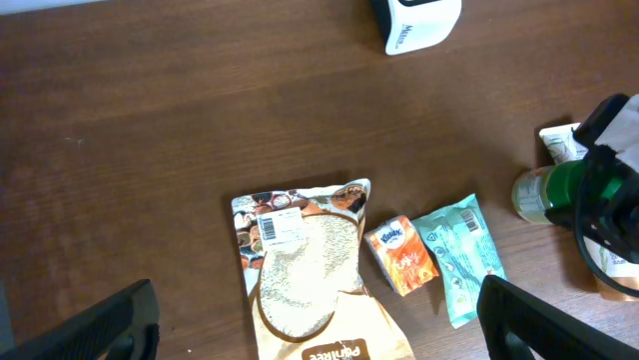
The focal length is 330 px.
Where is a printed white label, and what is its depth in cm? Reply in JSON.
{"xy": [281, 224], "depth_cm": 35.7}
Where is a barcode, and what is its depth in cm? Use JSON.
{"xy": [469, 218], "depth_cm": 35.9}
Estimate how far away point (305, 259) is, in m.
0.349
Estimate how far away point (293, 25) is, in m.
0.413
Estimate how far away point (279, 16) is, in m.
0.413
